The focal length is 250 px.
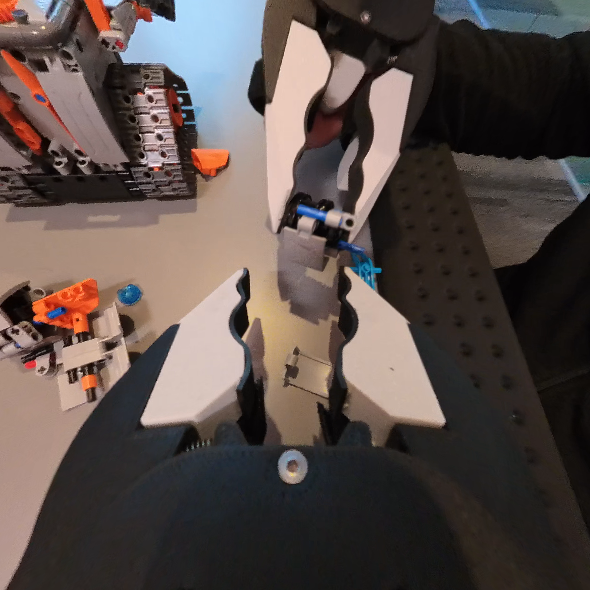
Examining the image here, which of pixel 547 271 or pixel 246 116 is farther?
pixel 246 116

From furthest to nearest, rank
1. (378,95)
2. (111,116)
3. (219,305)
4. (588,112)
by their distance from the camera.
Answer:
(588,112) → (111,116) → (378,95) → (219,305)

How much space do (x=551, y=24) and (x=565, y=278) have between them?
3708mm

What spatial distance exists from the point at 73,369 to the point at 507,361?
29.4cm

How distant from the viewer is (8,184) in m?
0.187

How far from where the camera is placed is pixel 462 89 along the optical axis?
239mm

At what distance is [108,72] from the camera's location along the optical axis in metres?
0.174

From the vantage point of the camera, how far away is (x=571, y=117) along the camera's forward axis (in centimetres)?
24.7

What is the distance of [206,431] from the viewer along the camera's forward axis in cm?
6.4

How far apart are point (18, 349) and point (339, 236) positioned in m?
0.206

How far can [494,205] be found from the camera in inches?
52.65

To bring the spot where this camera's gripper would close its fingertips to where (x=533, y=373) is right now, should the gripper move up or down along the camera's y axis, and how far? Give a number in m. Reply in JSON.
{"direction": "down", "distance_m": 0.092}

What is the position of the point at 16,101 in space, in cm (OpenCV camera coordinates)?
(-17.6, -12.2, 15.6)

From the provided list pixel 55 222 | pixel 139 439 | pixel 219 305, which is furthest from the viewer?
pixel 55 222

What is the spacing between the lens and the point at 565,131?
0.257 m

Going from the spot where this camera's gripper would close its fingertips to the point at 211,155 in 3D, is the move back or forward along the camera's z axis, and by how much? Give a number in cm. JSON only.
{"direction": "forward", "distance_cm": 9.0}

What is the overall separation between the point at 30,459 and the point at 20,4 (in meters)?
0.252

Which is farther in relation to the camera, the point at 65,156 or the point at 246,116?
the point at 246,116

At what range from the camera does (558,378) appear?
0.229 meters

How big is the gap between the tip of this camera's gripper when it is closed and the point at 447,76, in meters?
0.252

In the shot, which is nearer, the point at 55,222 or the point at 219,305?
the point at 219,305

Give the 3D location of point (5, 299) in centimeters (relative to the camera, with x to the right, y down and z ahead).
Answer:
(-18.5, 0.3, 15.9)

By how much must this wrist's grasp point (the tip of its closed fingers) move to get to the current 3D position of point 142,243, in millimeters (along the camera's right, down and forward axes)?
(-131, -29, 61)

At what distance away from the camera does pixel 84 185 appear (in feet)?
0.656

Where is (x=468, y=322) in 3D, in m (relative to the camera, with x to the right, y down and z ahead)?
(0.130, 0.021, 0.185)

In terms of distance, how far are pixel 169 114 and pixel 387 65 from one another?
153 millimetres

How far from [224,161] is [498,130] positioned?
0.293 metres
